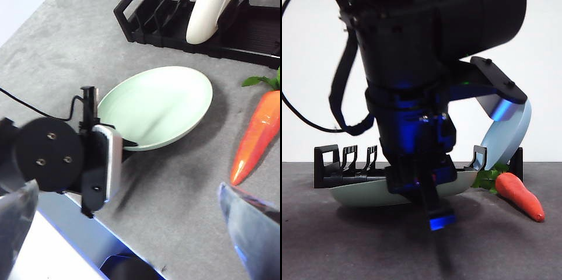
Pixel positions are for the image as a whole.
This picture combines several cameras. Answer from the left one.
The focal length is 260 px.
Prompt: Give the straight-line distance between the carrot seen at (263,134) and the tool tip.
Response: Approximately 27.4 centimetres

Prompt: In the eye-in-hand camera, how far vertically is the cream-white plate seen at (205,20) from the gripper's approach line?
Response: Up: 9.4 centimetres

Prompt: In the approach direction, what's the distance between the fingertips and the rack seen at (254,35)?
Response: Approximately 37.2 centimetres

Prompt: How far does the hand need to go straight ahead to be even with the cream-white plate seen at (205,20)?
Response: Approximately 29.6 centimetres

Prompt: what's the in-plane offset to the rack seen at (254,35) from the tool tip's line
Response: Right: 21.4 centimetres, then up: 7.5 centimetres

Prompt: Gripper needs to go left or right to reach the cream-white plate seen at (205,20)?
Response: Right

